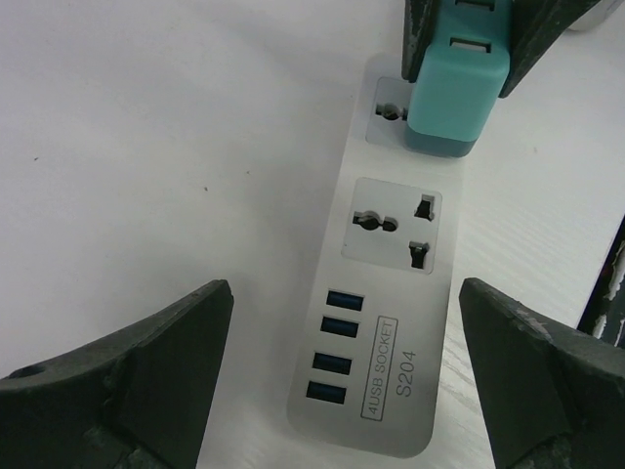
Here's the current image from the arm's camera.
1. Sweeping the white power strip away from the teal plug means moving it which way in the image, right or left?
Left
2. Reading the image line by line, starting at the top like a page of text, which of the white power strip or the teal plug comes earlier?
The teal plug
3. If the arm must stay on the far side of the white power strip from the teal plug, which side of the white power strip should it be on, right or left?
Left
